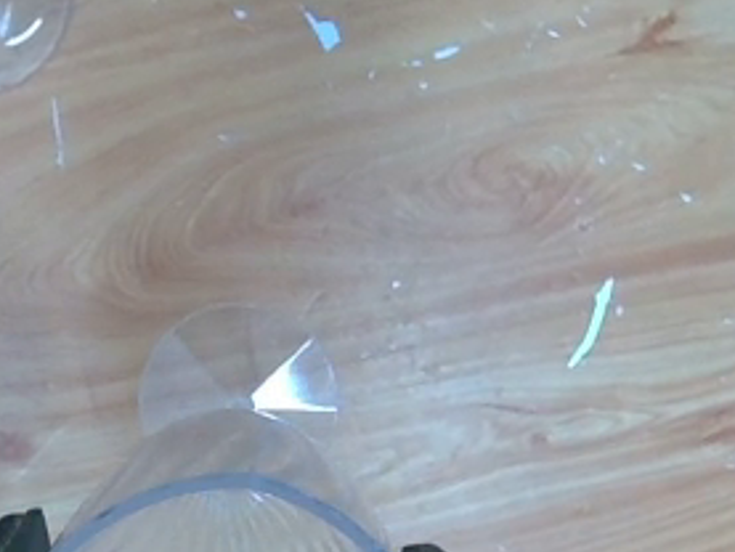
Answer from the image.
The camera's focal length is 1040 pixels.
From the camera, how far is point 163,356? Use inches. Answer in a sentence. In camera coordinates, point 163,356 has a depth of 13.5 in.
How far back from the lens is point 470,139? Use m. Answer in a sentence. From where the picture was taken, point 470,139 is about 0.370 m away.
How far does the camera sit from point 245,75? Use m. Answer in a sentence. In this image, the depth of point 245,75 is roughly 0.351 m.
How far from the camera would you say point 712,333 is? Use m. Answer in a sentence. From where the picture was taken, point 712,333 is about 0.393 m away.
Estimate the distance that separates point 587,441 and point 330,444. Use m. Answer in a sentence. The distance of point 587,441 from point 330,444 is about 0.094 m.
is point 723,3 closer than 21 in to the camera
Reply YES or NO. YES
